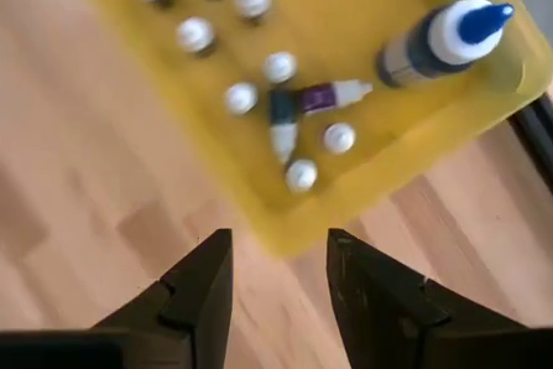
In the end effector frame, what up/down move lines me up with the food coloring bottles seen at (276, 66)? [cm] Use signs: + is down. -3.3
